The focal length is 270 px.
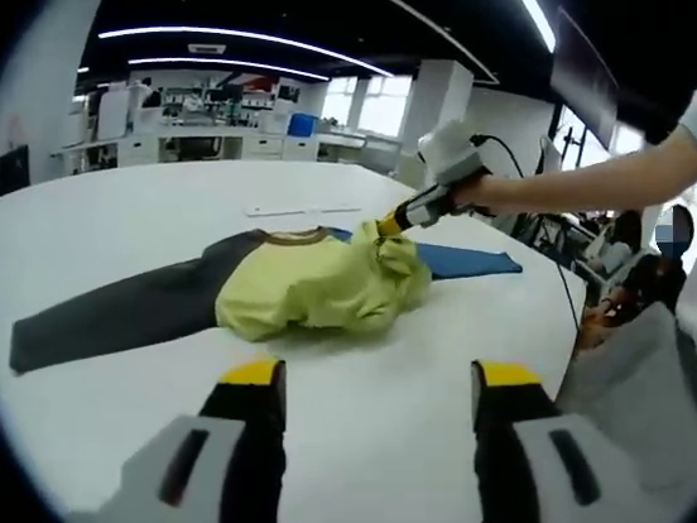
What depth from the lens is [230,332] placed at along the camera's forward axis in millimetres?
251

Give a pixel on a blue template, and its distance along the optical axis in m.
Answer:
(465, 260), 0.514 m

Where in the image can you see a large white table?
[111,207]

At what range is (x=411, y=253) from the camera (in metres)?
0.34

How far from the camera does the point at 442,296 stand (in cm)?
38.7

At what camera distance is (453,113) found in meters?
3.97

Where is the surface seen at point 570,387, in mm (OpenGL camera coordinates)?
(284, -172, -228)

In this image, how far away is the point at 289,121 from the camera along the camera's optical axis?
237.9 cm

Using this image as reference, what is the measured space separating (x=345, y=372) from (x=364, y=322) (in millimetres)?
58

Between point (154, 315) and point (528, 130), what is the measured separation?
216.68 inches

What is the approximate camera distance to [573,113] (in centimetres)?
56.1

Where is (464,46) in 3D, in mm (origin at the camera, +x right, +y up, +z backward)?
(1686, 3331, -2807)

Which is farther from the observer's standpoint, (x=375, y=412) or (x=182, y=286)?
(x=182, y=286)

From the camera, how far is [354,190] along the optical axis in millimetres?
853

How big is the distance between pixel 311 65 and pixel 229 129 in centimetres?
476.0

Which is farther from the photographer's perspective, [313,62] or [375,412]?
[313,62]

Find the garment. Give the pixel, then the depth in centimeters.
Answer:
(301,286), 25.7 centimeters

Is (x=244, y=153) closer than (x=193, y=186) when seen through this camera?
No

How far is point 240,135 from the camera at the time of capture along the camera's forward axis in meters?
2.06

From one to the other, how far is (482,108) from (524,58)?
1.64 m
